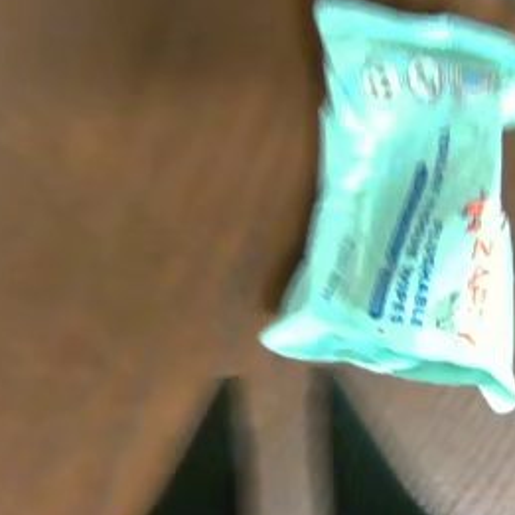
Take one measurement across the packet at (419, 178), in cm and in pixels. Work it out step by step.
Actual span ≈ 12.9 cm
Edges: (388, 373), (446, 17)
Span in the image = √((446 - 388)² + (373 - 17)²) = 361 px
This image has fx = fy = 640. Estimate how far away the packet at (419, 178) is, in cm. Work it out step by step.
Depth = focal length × actual span / span in the image = 640 × 12.9 / 361 = 22.9 cm
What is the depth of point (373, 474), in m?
0.064
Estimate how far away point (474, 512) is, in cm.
23.2
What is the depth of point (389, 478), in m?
0.063
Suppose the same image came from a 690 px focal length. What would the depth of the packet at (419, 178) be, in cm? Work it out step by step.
Depth = focal length × actual span / span in the image = 690 × 12.9 / 361 = 24.7 cm
